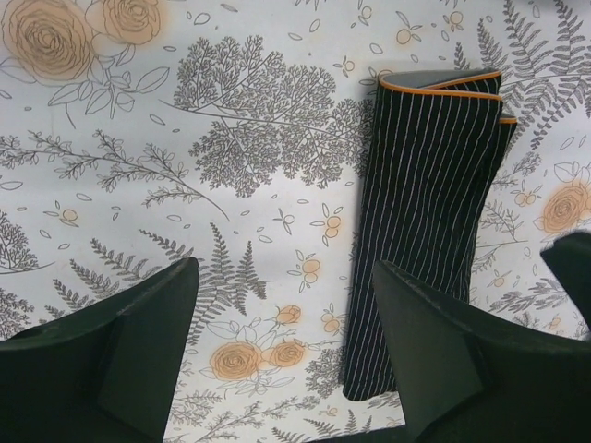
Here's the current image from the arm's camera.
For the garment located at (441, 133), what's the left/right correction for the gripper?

right: 3.4in

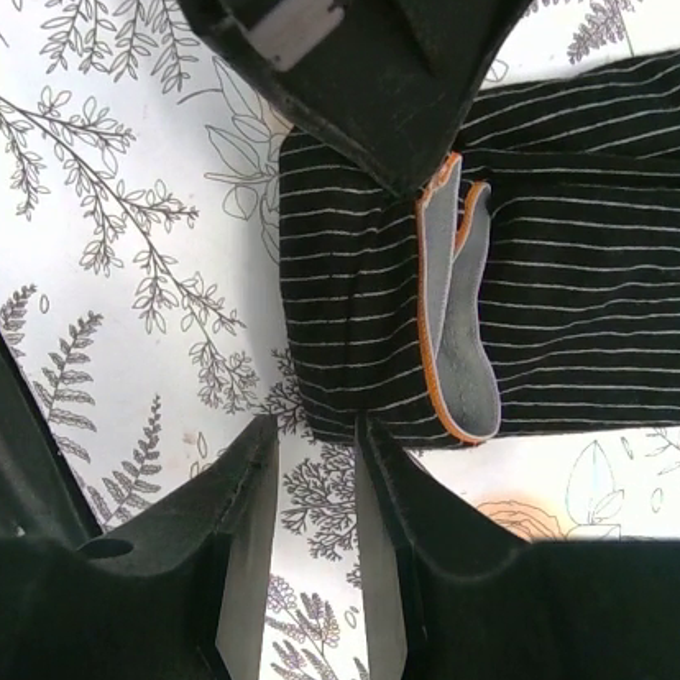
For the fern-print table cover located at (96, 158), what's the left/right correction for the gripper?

left: 2.3in

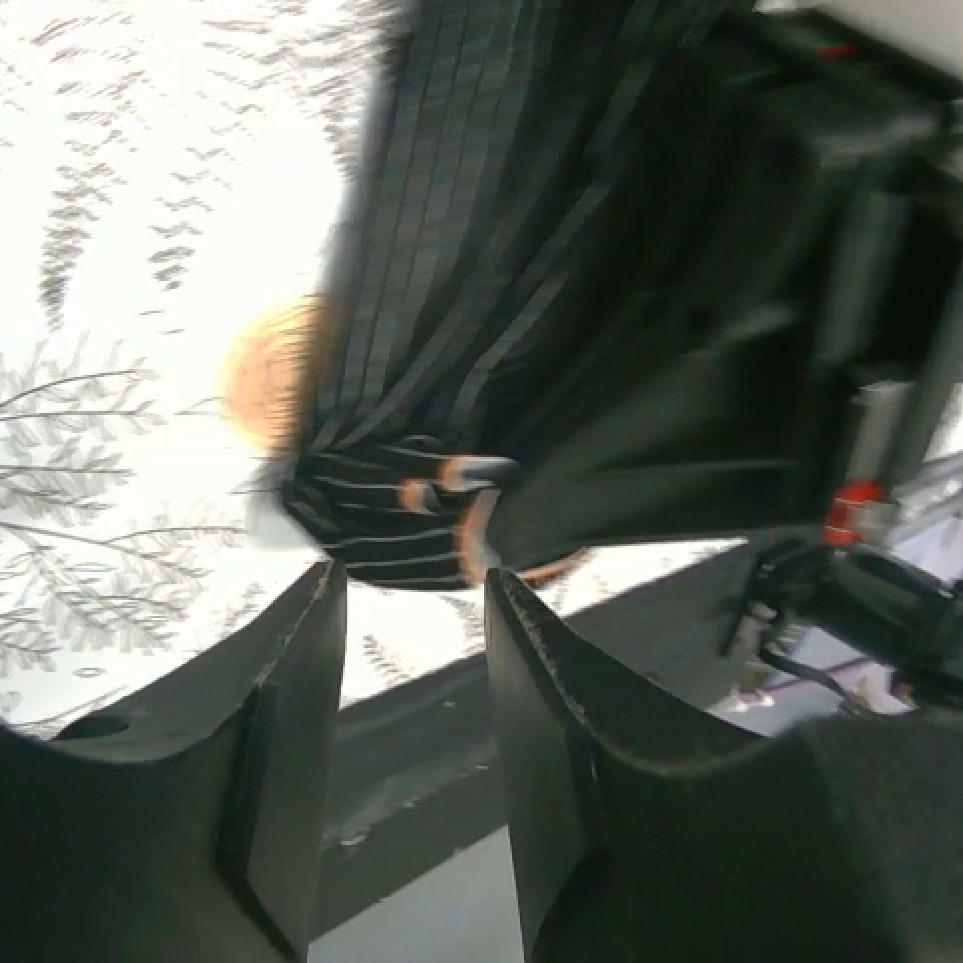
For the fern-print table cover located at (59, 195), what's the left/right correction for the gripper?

left: 2.4in

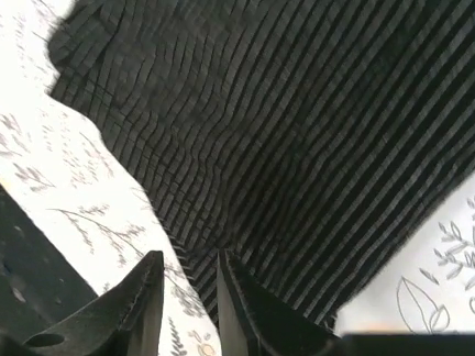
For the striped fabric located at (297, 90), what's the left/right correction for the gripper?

right: 1.6in

